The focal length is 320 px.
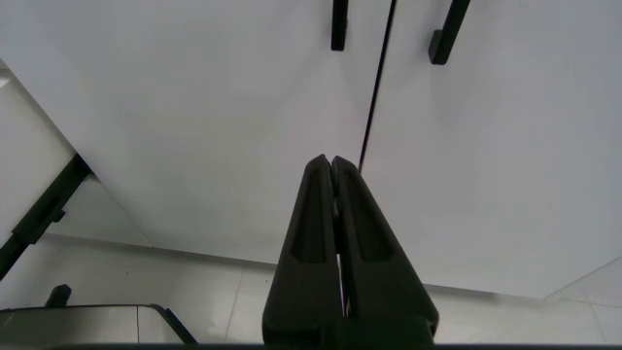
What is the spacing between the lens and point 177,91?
0.292m

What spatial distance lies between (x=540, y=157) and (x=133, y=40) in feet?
1.235

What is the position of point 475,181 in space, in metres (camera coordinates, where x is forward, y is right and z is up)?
(0.338, 0.180, -0.009)

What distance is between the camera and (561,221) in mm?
384

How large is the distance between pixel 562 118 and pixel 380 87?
6.08 inches

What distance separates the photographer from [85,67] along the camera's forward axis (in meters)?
0.282

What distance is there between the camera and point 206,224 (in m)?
0.522

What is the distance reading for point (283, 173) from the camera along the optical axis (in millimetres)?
379

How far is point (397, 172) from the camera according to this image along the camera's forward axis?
1.123 ft

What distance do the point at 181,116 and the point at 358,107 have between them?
17.6 centimetres

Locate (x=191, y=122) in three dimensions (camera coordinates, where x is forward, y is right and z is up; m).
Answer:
(0.324, -0.119, 0.051)

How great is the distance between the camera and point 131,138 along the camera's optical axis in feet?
1.182

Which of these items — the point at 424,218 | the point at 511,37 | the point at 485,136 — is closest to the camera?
the point at 511,37

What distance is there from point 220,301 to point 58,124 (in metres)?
0.480

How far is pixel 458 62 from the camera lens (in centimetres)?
23.0

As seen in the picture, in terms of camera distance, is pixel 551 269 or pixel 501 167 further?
pixel 551 269

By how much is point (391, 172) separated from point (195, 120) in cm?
21.1

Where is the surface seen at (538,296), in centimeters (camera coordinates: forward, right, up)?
(59.0, 43.6, -23.3)

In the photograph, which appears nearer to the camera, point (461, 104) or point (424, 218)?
point (461, 104)

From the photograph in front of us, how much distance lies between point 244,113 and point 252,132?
0.090 ft

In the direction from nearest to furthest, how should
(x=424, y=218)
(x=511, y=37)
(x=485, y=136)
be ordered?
(x=511, y=37)
(x=485, y=136)
(x=424, y=218)

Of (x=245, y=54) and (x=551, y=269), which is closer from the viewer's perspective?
(x=245, y=54)

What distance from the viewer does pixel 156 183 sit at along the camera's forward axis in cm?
43.6
